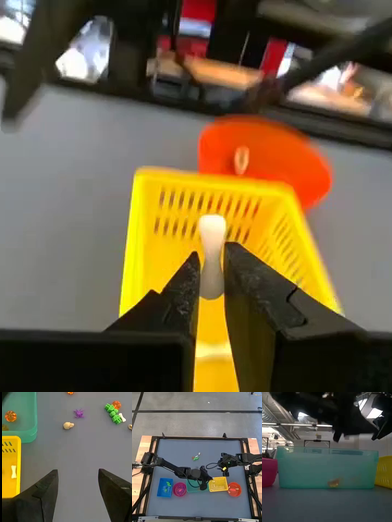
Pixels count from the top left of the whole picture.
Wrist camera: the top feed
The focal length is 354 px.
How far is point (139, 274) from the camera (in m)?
0.206
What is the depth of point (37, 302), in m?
0.220
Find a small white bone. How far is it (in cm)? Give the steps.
Location: (214, 245)
Edges: (212, 214), (212, 298)
Apparent span = 298 - 214 = 84 px
Actual span ≈ 2.3 cm
Distance from the camera = focal length × actual span / apparent span = 354 × 2.3 / 84 = 9.7 cm
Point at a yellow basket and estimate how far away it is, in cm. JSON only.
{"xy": [173, 207], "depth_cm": 25.6}
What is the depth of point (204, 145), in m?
0.310
